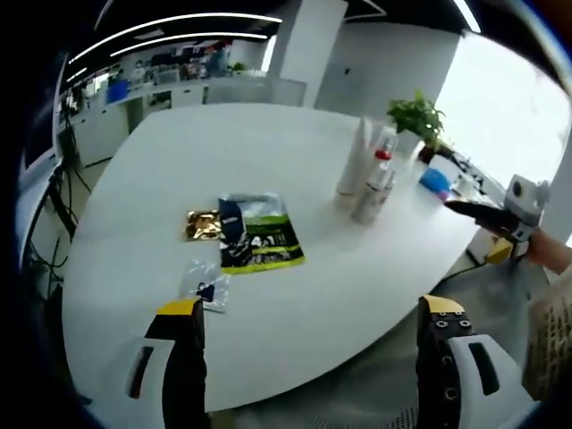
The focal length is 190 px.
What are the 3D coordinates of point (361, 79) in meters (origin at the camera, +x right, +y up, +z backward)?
(0.893, 2.205, -2.269)

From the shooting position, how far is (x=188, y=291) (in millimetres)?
188

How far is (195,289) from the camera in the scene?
194mm

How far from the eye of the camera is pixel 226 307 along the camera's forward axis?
19.1 cm

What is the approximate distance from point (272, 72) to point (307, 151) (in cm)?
255.9

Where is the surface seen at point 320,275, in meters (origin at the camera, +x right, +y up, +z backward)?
(0.022, -0.077, -0.254)

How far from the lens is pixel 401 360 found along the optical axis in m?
0.175

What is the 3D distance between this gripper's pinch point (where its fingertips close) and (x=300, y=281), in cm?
12.2

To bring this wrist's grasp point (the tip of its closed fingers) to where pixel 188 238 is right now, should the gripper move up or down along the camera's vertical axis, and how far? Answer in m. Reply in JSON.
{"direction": "up", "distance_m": 0.023}

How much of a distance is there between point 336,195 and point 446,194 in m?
0.505

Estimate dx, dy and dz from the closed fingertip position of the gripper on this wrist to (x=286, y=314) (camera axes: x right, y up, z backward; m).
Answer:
(-0.019, -0.061, -0.080)

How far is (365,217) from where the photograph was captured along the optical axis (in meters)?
0.343

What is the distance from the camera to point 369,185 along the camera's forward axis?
30.2 centimetres

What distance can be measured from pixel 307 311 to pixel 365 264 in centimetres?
12.5

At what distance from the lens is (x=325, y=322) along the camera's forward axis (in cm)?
20.7

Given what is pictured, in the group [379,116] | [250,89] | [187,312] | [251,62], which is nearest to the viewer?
[187,312]

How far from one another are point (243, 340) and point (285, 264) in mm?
116

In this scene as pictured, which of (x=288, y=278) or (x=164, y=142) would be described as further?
(x=164, y=142)

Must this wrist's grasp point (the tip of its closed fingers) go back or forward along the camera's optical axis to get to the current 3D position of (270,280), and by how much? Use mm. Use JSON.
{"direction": "forward", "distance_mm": 108}

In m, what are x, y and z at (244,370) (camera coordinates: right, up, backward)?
(-0.063, -0.158, -0.145)

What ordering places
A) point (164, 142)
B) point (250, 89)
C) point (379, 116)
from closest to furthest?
point (164, 142) < point (250, 89) < point (379, 116)

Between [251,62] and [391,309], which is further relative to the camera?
[251,62]

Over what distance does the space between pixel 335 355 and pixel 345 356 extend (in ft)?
0.042

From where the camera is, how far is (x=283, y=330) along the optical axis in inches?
7.46

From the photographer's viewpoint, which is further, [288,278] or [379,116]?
[379,116]

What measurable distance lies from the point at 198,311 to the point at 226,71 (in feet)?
13.198

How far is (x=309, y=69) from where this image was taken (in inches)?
81.86
